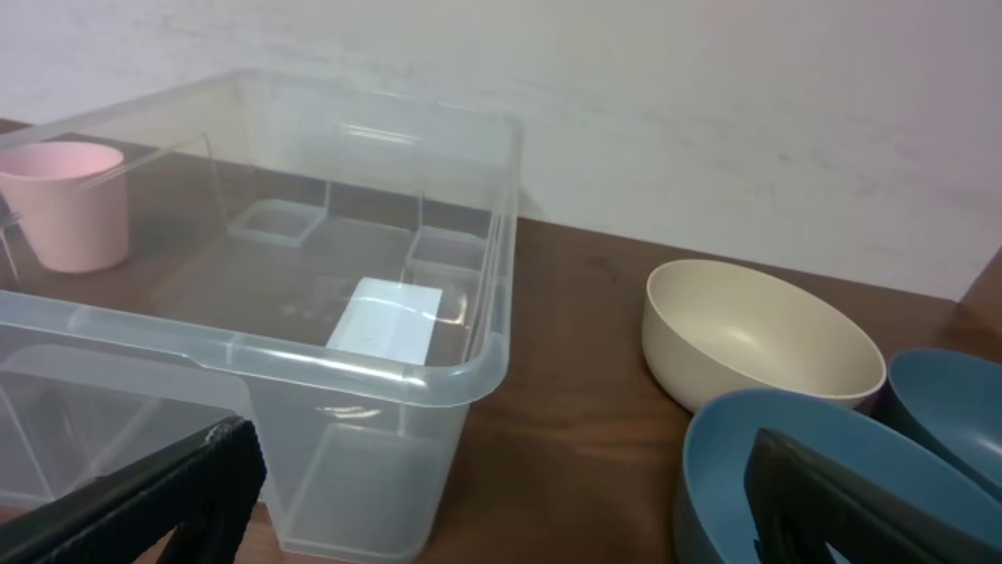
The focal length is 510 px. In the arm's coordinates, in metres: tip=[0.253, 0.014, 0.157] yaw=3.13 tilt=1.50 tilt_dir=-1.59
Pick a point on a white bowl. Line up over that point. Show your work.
White bowl: pixel (742, 334)
Going straight down, the gripper lands: below the image
Offset right in the image ~ 0.236 m
Offset up in the image ~ 0.306 m
Image right, in the arm's axes = (cos(yaw), sin(yaw)) = (cos(3.13), sin(3.13)) = (-1.000, 0.012)
Image up, in the arm's axes = (-sin(yaw), cos(yaw)) = (-0.012, -1.000)
Move = offset right * image right + offset up * image up = 0.236 * (-1.000, 0.012) + 0.306 * (-0.012, -1.000) = (-0.240, -0.303) m
New position = tip + move = (0.253, 0.014) + (-0.240, -0.303) = (0.013, -0.289) m
Distance to move = sqrt((-0.240)**2 + (-0.303)**2) = 0.387 m
Lined up already (within 0.02 m)? 0.387 >= 0.02, so no
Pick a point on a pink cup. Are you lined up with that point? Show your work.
Pink cup: pixel (74, 220)
Going straight down, the gripper lands: below the image
Offset right in the image ~ -0.237 m
Offset up in the image ~ 0.200 m
Image right, in the arm's axes = (cos(yaw), sin(yaw)) = (cos(3.13), sin(3.13)) = (-1.000, 0.012)
Image up, in the arm's axes = (-sin(yaw), cos(yaw)) = (-0.012, -1.000)
Move = offset right * image right + offset up * image up = -0.237 * (-1.000, 0.012) + 0.200 * (-0.012, -1.000) = (0.235, -0.203) m
New position = tip + move = (0.253, 0.014) + (0.235, -0.203) = (0.488, -0.189) m
Distance to move = sqrt(0.235**2 + (-0.203)**2) = 0.311 m
Lined up (within 0.02 m)? 0.311 >= 0.02, so no
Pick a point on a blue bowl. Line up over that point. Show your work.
Blue bowl: pixel (847, 437)
Going straight down, the gripper lands: below the image
Offset right in the image ~ 0.216 m
Offset up in the image ~ 0.146 m
Image right, in the arm's axes = (cos(yaw), sin(yaw)) = (cos(3.13), sin(3.13)) = (-1.000, 0.012)
Image up, in the arm's axes = (-sin(yaw), cos(yaw)) = (-0.012, -1.000)
Move = offset right * image right + offset up * image up = 0.216 * (-1.000, 0.012) + 0.146 * (-0.012, -1.000) = (-0.218, -0.143) m
New position = tip + move = (0.253, 0.014) + (-0.218, -0.143) = (0.035, -0.129) m
Distance to move = sqrt((-0.218)**2 + (-0.143)**2) = 0.261 m
Lined up already (within 0.02 m)? 0.261 >= 0.02, so no
